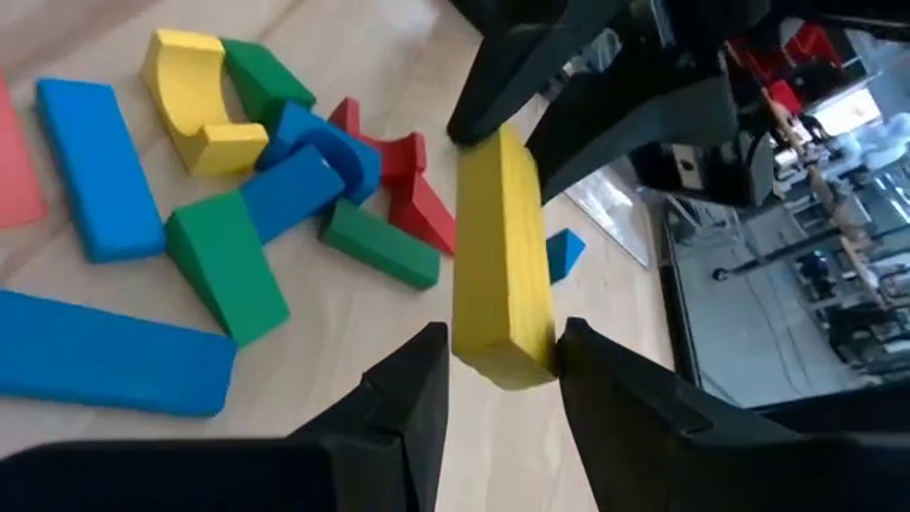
The gripper is, relative to the long blue block at x=111, y=204 in this image, on the right.
The correct sideways move for the gripper to line up with the yellow block at x=219, y=144 is to the left.
best vertical move in the frame to get away from the yellow block at x=219, y=144: down
